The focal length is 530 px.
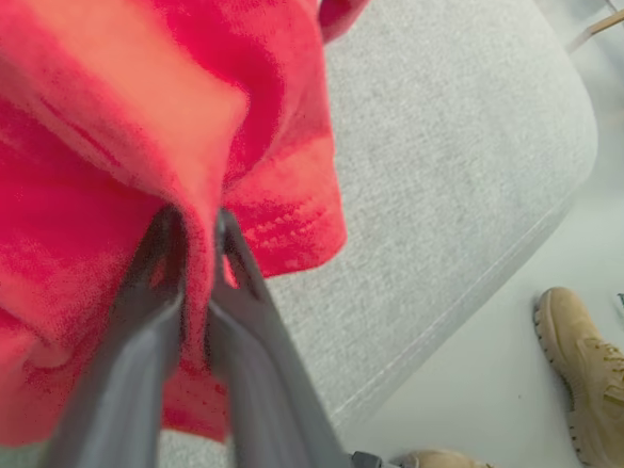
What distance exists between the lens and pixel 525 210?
33.0 centimetres

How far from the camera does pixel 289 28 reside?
0.296 feet

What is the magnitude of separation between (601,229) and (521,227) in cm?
108.7

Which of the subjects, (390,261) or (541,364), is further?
(541,364)

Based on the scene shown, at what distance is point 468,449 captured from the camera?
2.398 ft

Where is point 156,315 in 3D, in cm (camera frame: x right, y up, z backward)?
(-2.2, -1.2, -7.4)

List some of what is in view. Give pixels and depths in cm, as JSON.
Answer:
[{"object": "red cloth", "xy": [27, 94], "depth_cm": 7.5}]

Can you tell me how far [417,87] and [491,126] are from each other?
0.067 metres

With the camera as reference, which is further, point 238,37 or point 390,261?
point 390,261

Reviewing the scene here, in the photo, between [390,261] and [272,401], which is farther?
[390,261]

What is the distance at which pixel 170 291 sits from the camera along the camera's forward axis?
0.260 feet

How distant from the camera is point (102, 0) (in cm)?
7.6

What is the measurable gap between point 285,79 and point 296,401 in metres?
0.056

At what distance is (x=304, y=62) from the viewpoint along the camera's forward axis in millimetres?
96

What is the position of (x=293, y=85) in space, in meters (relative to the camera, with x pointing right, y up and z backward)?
(-0.003, 0.028, -0.098)

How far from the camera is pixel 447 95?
0.924ft

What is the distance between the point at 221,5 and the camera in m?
0.084

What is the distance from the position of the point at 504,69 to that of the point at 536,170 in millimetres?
63
